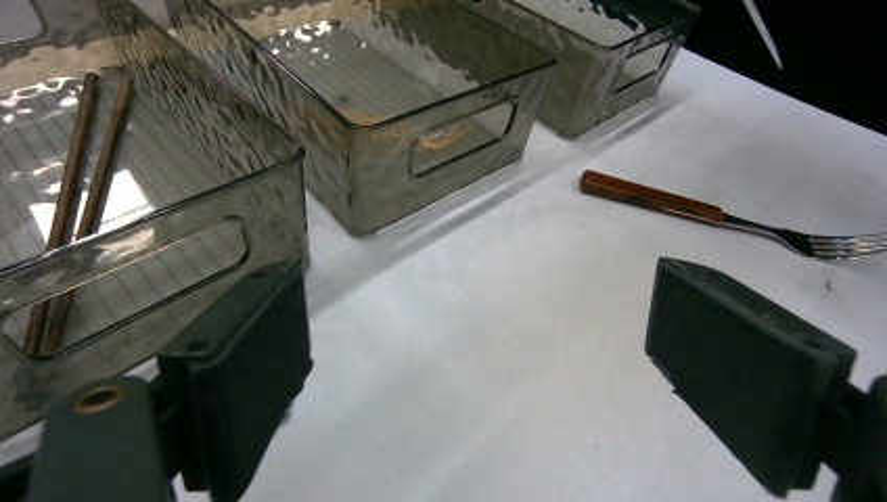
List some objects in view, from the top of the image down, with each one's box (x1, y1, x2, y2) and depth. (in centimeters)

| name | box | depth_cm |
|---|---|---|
| clear gray plastic bin | [167, 0, 554, 234] | 35.9 |
| clear gray plastic bin | [0, 0, 308, 439] | 26.5 |
| clear gray plastic bin | [456, 0, 699, 138] | 31.1 |
| brown wooden chopstick | [23, 73, 98, 353] | 27.4 |
| brown wooden chopstick | [40, 75, 132, 353] | 26.0 |
| fork with wooden handle | [579, 172, 887, 259] | 31.4 |

